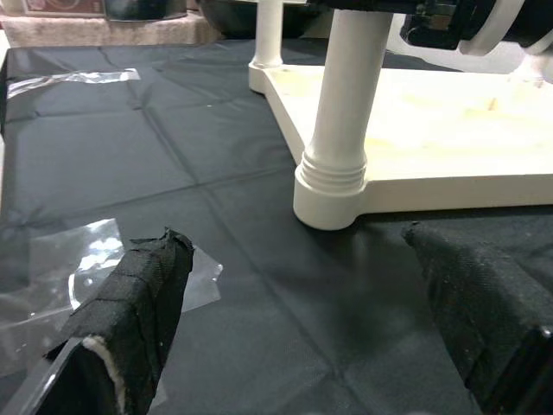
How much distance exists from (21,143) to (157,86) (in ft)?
0.713

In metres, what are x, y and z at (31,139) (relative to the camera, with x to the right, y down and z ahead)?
(-0.269, -0.072, 0.383)

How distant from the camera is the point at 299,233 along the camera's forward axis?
0.946 feet

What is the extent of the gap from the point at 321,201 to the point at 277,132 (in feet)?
0.638

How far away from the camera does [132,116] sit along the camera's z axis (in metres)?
0.447

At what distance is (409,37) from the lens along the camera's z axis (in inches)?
7.27

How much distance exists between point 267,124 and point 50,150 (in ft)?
0.805

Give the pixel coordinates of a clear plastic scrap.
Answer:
(60, 267)

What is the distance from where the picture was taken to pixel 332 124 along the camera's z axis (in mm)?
241

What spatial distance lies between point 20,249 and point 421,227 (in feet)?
0.901

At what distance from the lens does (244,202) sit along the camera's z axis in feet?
1.048

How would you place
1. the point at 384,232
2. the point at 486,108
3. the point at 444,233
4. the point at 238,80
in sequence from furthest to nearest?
the point at 238,80
the point at 486,108
the point at 384,232
the point at 444,233

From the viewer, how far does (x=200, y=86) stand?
0.561m

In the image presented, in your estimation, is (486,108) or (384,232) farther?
(486,108)

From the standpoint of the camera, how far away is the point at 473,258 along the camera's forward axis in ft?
0.251

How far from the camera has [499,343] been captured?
0.065m

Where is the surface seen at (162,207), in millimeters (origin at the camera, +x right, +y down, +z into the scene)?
(-101, 1, 307)

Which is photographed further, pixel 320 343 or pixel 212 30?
pixel 212 30
